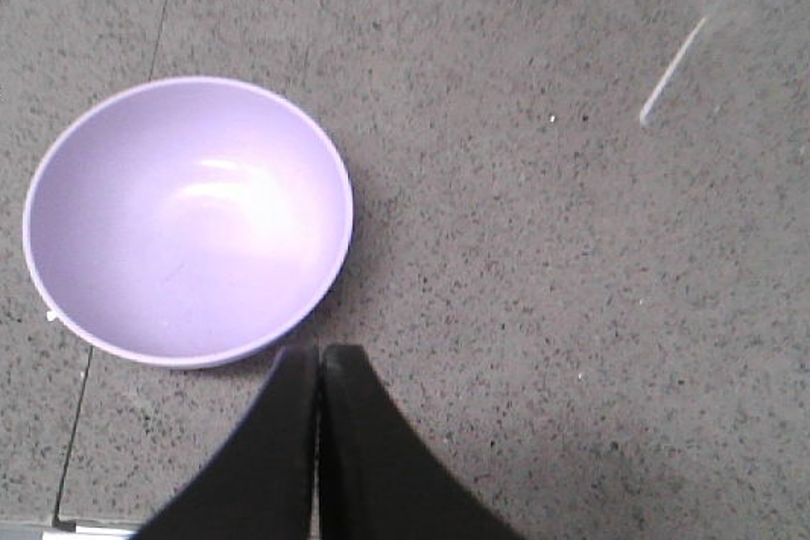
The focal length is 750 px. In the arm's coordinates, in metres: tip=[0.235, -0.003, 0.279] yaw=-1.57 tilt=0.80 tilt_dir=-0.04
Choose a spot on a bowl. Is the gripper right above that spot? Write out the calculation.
Bowl: at (190, 210)
Spot straight below the gripper: (290, 498)
Offset right in the image ≈ -0.051 m
Offset up in the image ≈ 0.127 m
Image right, in the arm's axes = (cos(yaw), sin(yaw)) = (cos(-1.57), sin(-1.57)) = (0.001, -1.000)
Image up, in the arm's axes = (-sin(yaw), cos(yaw)) = (1.000, 0.001)
Move = offset right · image right + offset up · image up = -0.051 · (0.001, -1.000) + 0.127 · (1.000, 0.001) = (0.127, 0.051) m
Goal = tip + move = (0.235, -0.003) + (0.127, 0.051) = (0.362, 0.048) m
Length of the move = √(0.127² + 0.051²) = 0.137 m
Lined up (within 0.02 m)? 0.137 ≥ 0.02, so no
